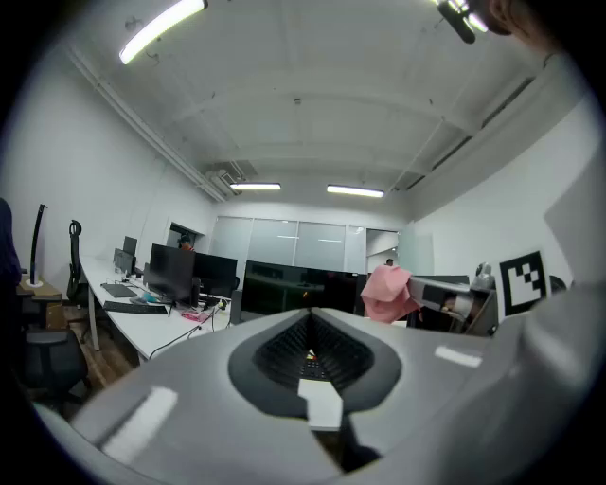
In this image, point (213, 149) is behind the cloth @ (388, 292) by roughly 236 centimetres.
The estimated depth of point (315, 184) from the camera is 358 centimetres.
In the depth comparison of point (422, 223) and point (240, 181), the closer one is point (422, 223).
Looking through the camera, point (289, 147) is about 261 centimetres away.
